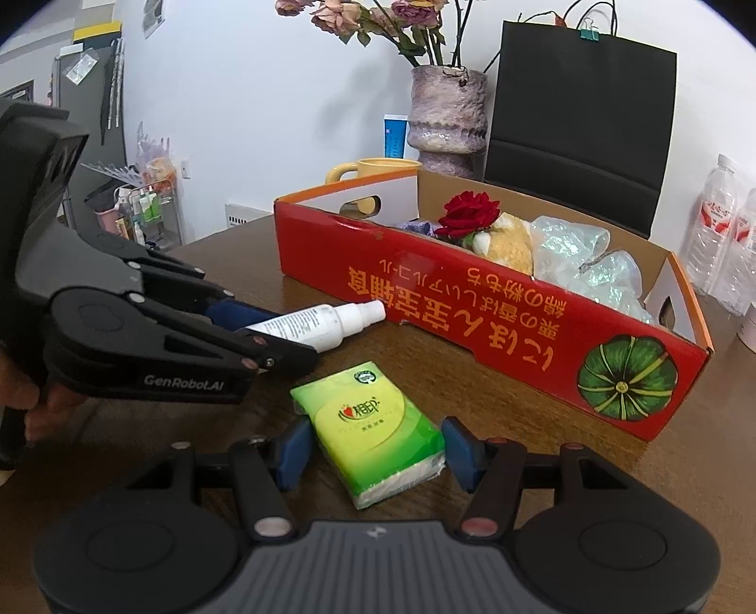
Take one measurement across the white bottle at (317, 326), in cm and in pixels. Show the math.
True size ≈ 2.8 cm
Edge pixels: (312, 307), (325, 350)
Apparent size = √((325 - 312)² + (350 - 307)²) = 45 px
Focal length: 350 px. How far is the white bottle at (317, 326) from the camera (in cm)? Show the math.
Distance from the camera = focal length · true size / apparent size = 350 · 2.8 / 45 = 21.8 cm
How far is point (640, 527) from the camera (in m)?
0.045
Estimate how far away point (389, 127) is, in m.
0.545
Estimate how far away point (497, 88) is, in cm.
38.0
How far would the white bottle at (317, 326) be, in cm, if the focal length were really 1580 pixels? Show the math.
Distance from the camera = focal length · true size / apparent size = 1580 · 2.8 / 45 = 98.3 cm
